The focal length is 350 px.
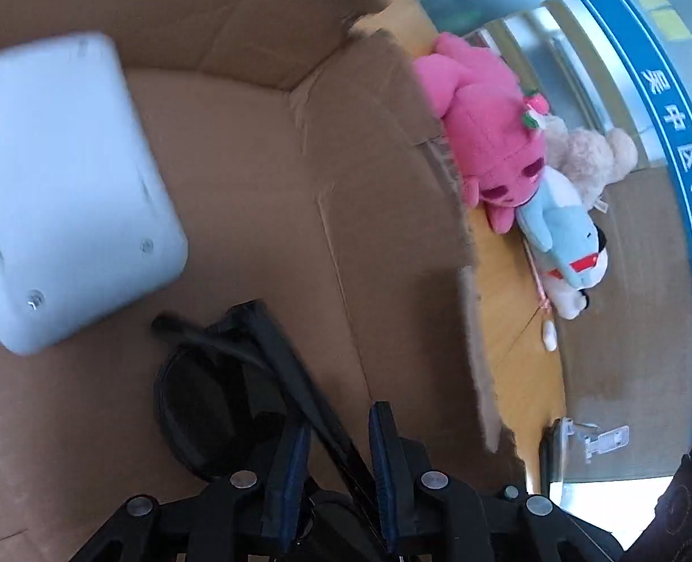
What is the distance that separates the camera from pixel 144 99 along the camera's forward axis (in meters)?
0.132

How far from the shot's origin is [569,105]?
1.765 ft

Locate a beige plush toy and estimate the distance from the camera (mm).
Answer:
(595, 156), 375 mm

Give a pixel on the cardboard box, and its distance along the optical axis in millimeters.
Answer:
(255, 201), 168 millimeters

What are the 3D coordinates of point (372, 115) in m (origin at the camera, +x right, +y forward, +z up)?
(0.014, 0.169, 0.088)

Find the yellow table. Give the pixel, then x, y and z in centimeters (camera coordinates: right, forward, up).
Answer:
(510, 292), at (22.3, 43.6, -1.1)

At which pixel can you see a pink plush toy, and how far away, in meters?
(488, 127), 0.303 meters

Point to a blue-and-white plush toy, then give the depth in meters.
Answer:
(567, 246), 0.390 meters

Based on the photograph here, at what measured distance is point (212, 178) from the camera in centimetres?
15.3

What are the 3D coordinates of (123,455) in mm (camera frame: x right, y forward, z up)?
(-82, 97, -61)

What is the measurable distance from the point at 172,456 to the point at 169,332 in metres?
0.049

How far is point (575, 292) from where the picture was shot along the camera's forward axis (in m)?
0.514

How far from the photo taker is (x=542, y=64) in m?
0.549

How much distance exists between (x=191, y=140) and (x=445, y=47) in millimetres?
490

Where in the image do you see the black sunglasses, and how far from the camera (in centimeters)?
(227, 411), 11.9 centimeters

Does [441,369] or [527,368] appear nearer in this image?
[441,369]

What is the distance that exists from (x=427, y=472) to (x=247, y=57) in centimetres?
19.1

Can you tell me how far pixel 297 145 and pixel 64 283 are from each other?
15.2cm

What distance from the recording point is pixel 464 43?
1.480ft

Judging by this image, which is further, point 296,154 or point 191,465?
point 296,154

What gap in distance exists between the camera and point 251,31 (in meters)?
0.131

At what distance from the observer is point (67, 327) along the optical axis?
0.078 meters

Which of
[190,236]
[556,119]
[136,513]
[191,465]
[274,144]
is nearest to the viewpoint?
[136,513]
